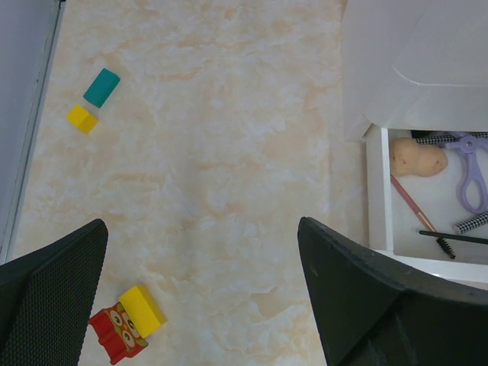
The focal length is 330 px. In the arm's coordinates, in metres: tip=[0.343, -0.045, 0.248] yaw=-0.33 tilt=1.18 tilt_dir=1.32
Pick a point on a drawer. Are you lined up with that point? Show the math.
Drawer: at (483, 255)
Where the gripper would land if it went straight down: (239, 261)
Offset right in the picture: about 0.234 m
Offset up in the picture: about 0.002 m
Picture right, in the arm's axes = (cos(yaw), sin(yaw)) = (cos(-0.33), sin(-0.33)) = (0.946, -0.324)
Picture up, in the arm's axes = (-sin(yaw), cos(yaw)) = (0.324, 0.946)
Move = offset right * picture right + offset up * picture up = 0.234 * (0.946, -0.324) + 0.002 * (0.324, 0.946) = (0.222, -0.074) m
New position = tip + move = (0.343, -0.045) + (0.222, -0.074) = (0.565, -0.119) m
Distance to move = sqrt(0.222^2 + (-0.074)^2) = 0.234 m
Lined up (within 0.02 m)? 0.234 >= 0.02, so no
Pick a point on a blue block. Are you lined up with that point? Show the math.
Blue block: at (98, 91)
Where the gripper would land if it went straight down: (239, 261)
Offset right in the picture: about -0.180 m
Offset up in the picture: about 0.223 m
Picture right, in the arm's axes = (cos(yaw), sin(yaw)) = (cos(-0.33), sin(-0.33)) = (0.946, -0.324)
Picture up, in the arm's axes = (-sin(yaw), cos(yaw)) = (0.324, 0.946)
Move = offset right * picture right + offset up * picture up = -0.180 * (0.946, -0.324) + 0.223 * (0.324, 0.946) = (-0.098, 0.269) m
New position = tip + move = (0.343, -0.045) + (-0.098, 0.269) = (0.245, 0.224) m
Distance to move = sqrt((-0.098)^2 + 0.269^2) = 0.286 m
Lined up (within 0.02 m)? 0.286 >= 0.02, so no
